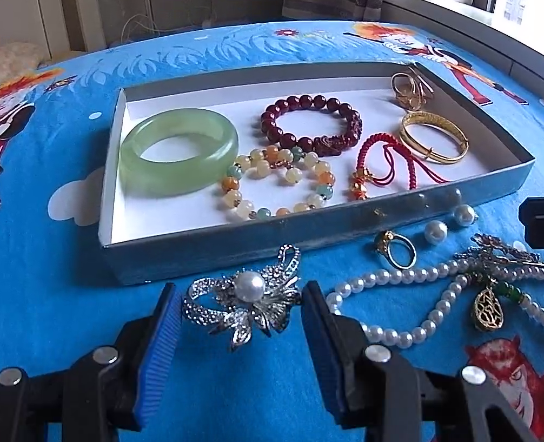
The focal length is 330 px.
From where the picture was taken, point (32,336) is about 5.0 inches away.
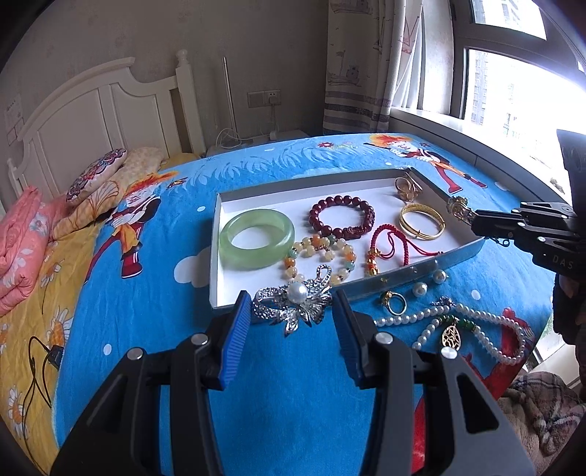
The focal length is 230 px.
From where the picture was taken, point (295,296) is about 4.5 inches away.
